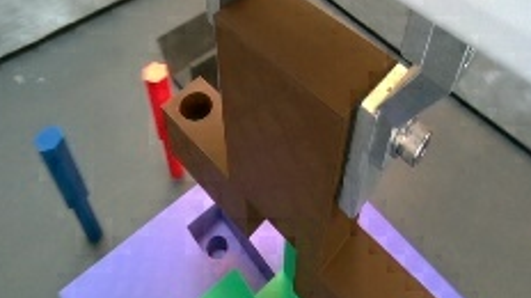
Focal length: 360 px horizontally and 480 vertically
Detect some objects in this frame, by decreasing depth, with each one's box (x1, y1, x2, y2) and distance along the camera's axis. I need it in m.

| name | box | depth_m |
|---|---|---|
| red peg | [142, 62, 183, 179] | 0.313 |
| blue peg | [34, 126, 103, 243] | 0.273 |

